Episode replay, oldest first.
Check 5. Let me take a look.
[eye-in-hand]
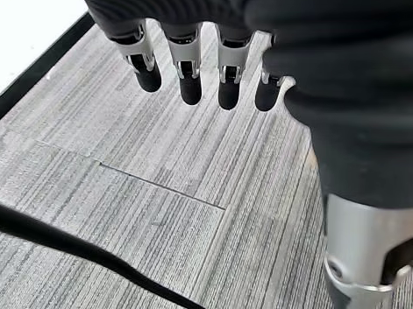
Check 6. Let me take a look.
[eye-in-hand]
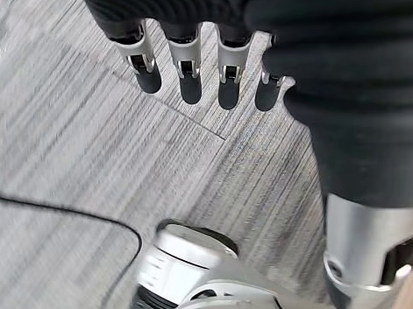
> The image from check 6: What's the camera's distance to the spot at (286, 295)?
Around 15.4 cm.
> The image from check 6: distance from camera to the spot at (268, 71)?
Around 7.1 cm.
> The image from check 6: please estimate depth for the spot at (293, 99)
Around 6.6 cm.
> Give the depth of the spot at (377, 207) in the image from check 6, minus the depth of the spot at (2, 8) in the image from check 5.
-63.8 cm.
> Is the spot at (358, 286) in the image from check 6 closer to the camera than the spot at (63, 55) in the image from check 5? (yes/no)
Yes.
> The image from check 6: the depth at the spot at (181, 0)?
Around 7.7 cm.
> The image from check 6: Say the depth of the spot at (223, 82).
Around 17.4 cm.
